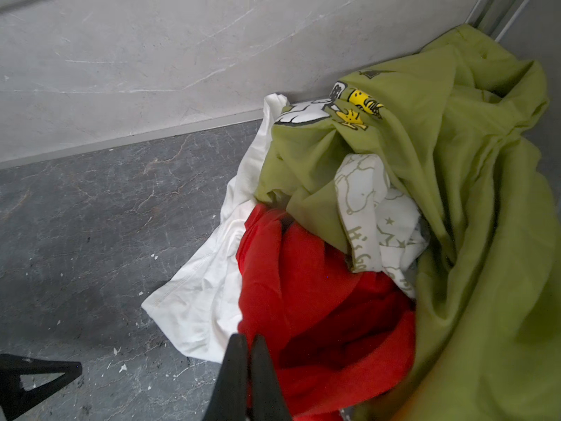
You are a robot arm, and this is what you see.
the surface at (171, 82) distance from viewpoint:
367 mm.
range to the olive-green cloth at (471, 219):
222 mm.
